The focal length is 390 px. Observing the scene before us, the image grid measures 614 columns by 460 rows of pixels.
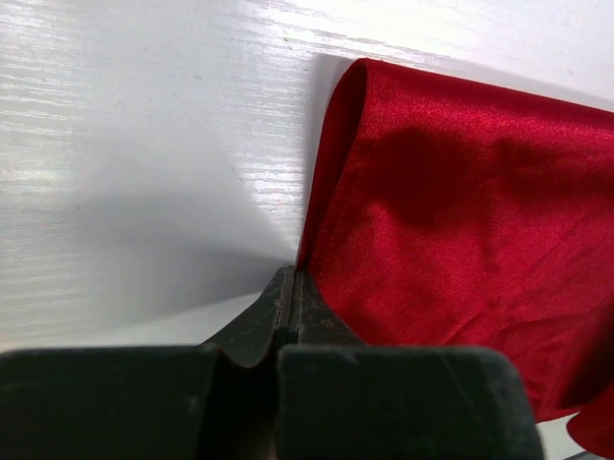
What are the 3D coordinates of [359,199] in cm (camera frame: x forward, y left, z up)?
(14.4, -2.0, 1.2)

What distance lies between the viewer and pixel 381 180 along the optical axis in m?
0.14

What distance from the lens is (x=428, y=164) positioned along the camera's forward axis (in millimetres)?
144

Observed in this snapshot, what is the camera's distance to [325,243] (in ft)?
0.48

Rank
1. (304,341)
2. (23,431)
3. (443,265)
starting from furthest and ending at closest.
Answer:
(443,265) → (304,341) → (23,431)

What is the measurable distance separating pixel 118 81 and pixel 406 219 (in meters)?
0.11

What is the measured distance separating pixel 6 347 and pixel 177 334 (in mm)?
52

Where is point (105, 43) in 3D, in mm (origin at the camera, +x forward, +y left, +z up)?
(96, 50, 46)

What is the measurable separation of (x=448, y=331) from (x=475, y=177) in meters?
0.09

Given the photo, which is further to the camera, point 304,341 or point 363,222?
point 363,222

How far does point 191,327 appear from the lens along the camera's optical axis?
0.472ft

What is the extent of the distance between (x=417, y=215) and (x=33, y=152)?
131mm

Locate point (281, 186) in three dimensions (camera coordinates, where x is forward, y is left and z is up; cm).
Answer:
(13.1, 0.8, 1.5)

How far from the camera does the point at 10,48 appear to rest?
9.0 cm

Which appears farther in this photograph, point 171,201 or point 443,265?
point 443,265

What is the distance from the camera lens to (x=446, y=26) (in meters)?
0.13

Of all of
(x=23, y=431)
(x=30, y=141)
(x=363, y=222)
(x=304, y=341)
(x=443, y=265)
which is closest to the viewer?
(x=23, y=431)

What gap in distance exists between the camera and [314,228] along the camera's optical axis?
0.472ft

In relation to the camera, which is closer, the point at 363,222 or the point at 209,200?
the point at 209,200

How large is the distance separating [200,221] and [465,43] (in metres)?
0.11

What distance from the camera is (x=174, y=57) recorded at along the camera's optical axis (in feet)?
0.34

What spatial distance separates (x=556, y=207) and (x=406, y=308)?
0.09 metres

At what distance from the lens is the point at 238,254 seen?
137mm
